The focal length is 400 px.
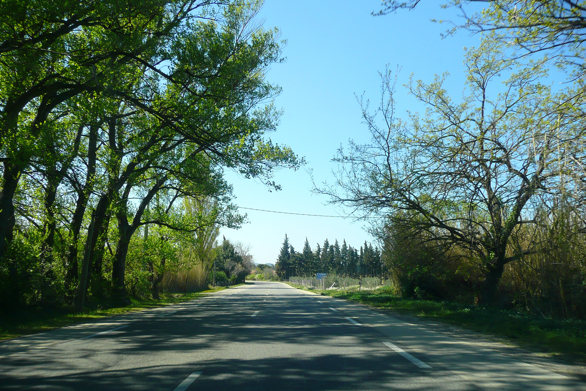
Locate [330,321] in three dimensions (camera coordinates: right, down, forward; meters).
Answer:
(1.20, 4.02, 12.61)

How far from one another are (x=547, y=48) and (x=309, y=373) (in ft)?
24.4

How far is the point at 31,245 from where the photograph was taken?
49.6 ft

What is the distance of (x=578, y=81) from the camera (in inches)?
335

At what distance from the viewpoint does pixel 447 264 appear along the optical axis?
19359mm

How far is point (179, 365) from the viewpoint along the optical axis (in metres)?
6.44

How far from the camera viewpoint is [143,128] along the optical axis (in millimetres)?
17922

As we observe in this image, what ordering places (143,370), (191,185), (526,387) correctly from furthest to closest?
(191,185) → (143,370) → (526,387)

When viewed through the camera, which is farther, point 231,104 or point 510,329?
point 231,104

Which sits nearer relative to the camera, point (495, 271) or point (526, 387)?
point (526, 387)

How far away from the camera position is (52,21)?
10.7 m

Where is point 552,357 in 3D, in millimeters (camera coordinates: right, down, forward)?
(4767, 2984, 7281)

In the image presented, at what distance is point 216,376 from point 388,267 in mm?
23715

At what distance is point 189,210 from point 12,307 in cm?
2812

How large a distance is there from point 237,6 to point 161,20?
120 inches

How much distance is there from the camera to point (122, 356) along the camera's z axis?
707 cm

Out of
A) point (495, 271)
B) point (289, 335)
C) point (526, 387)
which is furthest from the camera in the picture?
point (495, 271)

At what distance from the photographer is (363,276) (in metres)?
67.8

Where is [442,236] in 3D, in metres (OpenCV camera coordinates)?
(6.28, 1.72, 16.67)

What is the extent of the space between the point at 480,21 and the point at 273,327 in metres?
8.98

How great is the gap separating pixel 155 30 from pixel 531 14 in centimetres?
1066

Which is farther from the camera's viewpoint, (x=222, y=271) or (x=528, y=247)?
(x=222, y=271)

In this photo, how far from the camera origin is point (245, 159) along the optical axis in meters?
14.7
